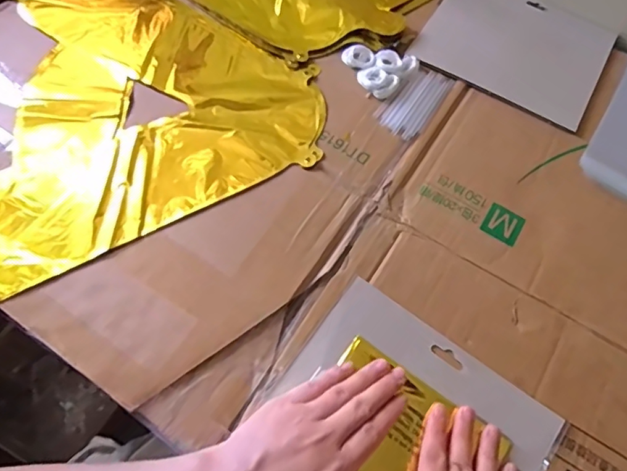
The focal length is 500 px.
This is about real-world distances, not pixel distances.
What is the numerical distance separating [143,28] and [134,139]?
0.475 feet

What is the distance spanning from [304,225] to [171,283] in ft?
0.398

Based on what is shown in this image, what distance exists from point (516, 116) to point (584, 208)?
0.387ft

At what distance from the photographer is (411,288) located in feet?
1.386

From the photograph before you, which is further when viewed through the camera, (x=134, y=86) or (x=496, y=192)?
(x=134, y=86)

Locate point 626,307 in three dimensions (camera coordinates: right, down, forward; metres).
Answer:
(0.267, 0.061, 0.408)

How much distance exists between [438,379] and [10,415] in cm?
83.1

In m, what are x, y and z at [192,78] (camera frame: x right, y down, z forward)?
(-0.123, -0.162, 0.511)

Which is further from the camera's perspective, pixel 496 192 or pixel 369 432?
pixel 496 192

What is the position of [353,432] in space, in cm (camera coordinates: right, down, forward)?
(3.0, 13.8, 36.6)

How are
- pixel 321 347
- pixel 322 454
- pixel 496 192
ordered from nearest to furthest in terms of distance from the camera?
pixel 322 454 → pixel 321 347 → pixel 496 192

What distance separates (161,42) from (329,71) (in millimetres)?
182

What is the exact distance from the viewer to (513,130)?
48.5 centimetres

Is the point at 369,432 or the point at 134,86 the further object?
the point at 134,86

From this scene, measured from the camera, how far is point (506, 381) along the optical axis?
0.394 m

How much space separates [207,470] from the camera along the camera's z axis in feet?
1.133

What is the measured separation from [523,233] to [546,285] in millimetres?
50

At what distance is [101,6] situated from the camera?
0.560m

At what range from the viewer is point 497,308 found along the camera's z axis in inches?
16.32

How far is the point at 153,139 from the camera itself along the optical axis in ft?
1.594

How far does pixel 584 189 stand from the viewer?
45.1 centimetres

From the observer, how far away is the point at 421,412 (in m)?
0.392

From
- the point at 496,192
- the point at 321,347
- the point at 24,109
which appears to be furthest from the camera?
the point at 24,109
